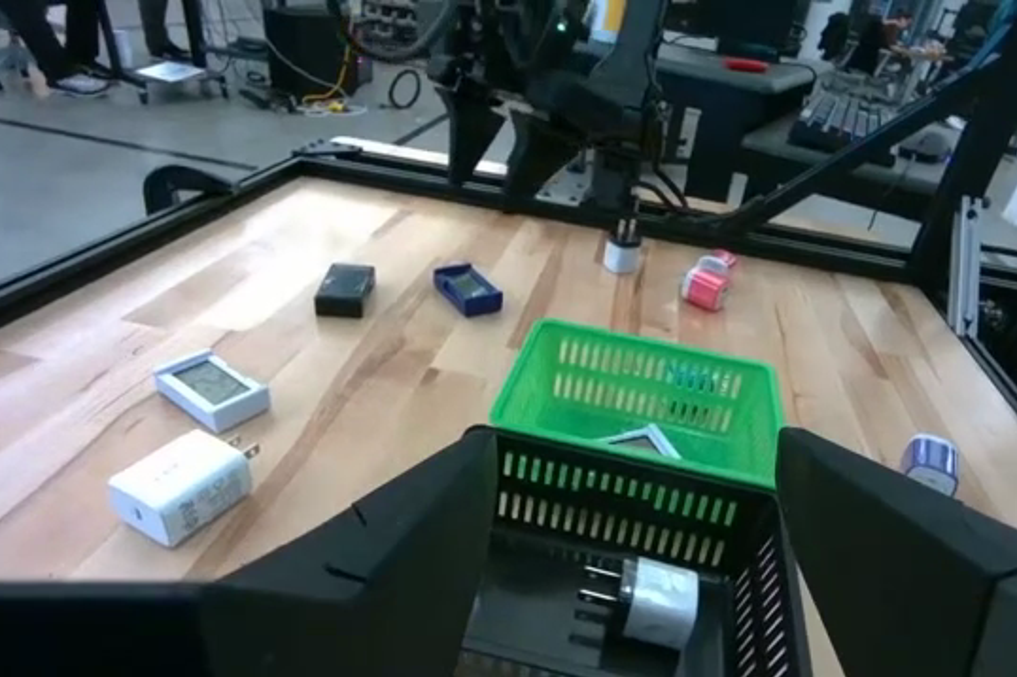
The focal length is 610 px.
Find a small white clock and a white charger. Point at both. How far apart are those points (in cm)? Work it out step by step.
Small white clock: at (214, 394), depth ≈ 35.1 cm
White charger: at (186, 483), depth ≈ 27.6 cm
Difference in the image plane ≈ 4.8 cm
Depth difference = 35.1 − 27.6 = 7.5 cm
Total distance = √(difference in the image plane² + depth difference²) = √(4.8² + 7.5²) = 8.9 cm
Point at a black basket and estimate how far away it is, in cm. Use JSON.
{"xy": [598, 509], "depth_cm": 29.8}
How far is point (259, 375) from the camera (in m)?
0.391
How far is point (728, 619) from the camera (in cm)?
28.0
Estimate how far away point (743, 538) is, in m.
0.289
